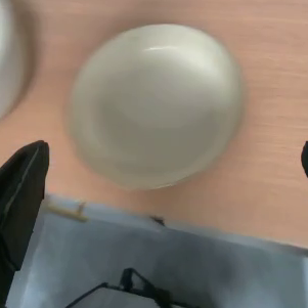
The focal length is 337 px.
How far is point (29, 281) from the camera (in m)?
1.066
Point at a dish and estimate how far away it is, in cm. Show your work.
Pixel: (155, 103)
Opposite edges: (103, 175), (208, 35)
Span in the image = sqrt((208 - 103)^2 + (175 - 35)^2) = 175 px
Actual span ≈ 15.4 cm
Distance from the camera = focal length * actual span / span in the image = 337 * 15.4 / 175 = 29.7 cm
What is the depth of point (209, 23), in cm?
32.1
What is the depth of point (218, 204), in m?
0.255
